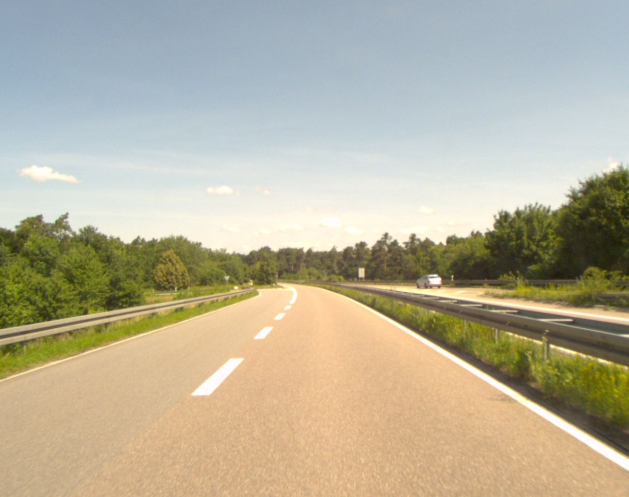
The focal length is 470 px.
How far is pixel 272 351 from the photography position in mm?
10638

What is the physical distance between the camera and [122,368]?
9.45 m

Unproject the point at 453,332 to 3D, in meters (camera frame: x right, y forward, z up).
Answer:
(3.28, 11.00, -2.00)

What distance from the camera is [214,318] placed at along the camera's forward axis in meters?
21.1

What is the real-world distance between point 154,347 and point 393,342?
6265 mm

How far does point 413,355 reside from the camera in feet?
31.0

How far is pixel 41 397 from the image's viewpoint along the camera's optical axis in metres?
7.30

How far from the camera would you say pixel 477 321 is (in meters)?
9.14

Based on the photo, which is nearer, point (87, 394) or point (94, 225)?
point (87, 394)

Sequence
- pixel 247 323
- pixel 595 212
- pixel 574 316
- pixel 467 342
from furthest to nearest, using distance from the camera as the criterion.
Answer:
1. pixel 595 212
2. pixel 247 323
3. pixel 574 316
4. pixel 467 342

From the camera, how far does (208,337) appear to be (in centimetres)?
1385

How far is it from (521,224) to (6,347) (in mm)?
43652

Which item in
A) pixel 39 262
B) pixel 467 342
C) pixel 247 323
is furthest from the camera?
pixel 39 262

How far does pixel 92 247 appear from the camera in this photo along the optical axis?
49.2 m

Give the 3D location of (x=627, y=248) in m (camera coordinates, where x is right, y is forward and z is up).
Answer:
(21.13, 31.59, -0.07)

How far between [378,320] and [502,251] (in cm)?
3406

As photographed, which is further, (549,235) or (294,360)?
(549,235)

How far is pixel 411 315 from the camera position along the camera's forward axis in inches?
640

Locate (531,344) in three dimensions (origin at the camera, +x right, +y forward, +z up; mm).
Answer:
(3077, 6547, -1375)

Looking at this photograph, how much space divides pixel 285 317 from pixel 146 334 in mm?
6178

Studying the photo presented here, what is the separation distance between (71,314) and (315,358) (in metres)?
39.7

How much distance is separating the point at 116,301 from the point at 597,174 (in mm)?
51877

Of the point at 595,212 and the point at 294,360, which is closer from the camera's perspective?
the point at 294,360
